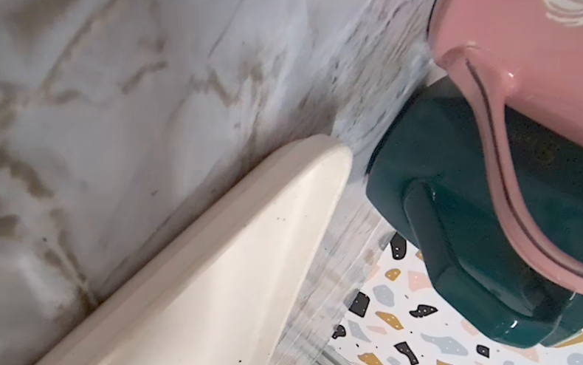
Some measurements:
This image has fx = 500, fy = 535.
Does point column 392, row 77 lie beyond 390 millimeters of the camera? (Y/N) N.
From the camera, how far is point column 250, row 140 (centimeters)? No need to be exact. About 15 centimeters.
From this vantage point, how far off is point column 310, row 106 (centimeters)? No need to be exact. About 17 centimeters.
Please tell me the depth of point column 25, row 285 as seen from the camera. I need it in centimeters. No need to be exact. About 9 centimeters.
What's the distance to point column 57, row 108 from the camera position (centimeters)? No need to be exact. About 8 centimeters.
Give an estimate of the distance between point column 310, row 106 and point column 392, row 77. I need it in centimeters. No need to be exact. About 7 centimeters.
